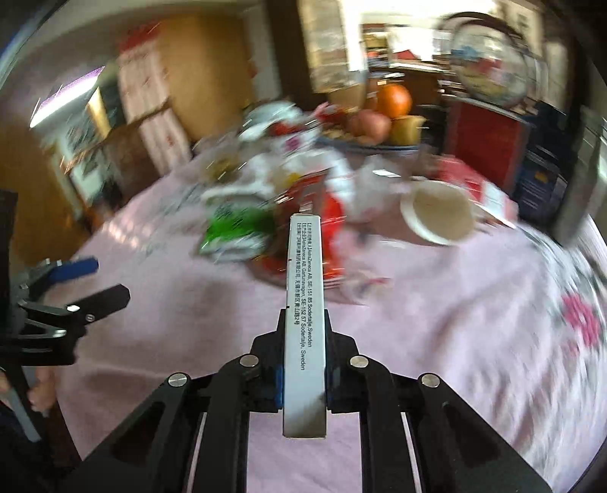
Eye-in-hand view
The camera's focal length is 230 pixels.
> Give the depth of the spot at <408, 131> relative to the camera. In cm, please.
36.7
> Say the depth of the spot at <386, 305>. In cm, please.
18.1
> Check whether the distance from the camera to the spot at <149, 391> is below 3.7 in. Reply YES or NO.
NO.
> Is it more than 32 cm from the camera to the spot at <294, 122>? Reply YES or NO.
YES.
